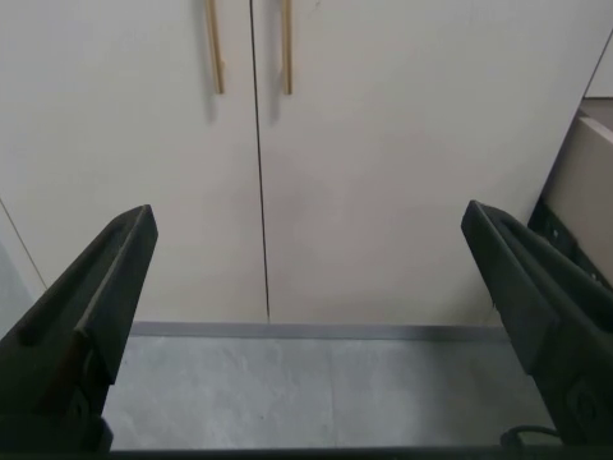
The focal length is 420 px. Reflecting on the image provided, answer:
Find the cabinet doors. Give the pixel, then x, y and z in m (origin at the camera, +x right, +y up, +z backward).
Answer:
(250, 152), at (-0.069, 0.095, -0.514)

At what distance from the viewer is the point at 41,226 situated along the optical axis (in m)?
0.575

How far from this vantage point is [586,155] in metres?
0.501

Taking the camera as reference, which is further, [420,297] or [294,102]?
[420,297]

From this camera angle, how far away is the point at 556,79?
46.7 centimetres

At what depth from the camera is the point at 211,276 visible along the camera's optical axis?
0.651 meters

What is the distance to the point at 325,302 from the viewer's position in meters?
0.696

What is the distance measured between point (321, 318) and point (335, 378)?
135 millimetres

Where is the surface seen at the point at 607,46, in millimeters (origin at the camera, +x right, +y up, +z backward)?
(308, 188, -448)

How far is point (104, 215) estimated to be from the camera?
0.567 m

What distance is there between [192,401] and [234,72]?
56.7cm

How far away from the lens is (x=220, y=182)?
0.539 meters

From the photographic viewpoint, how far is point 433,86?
468 millimetres

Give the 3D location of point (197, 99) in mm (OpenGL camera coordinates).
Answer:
(-124, 148, -467)

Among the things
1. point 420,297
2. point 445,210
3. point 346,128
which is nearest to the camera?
point 346,128

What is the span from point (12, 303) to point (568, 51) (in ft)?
2.646

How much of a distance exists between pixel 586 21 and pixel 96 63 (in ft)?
1.653

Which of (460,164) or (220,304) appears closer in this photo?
(460,164)
